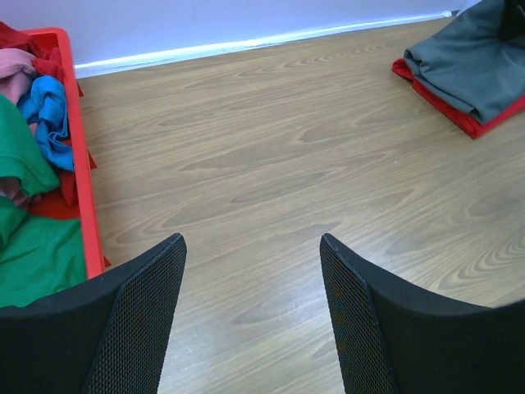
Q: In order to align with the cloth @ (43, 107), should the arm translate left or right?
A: left
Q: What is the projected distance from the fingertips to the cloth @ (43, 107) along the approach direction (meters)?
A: ~0.242 m
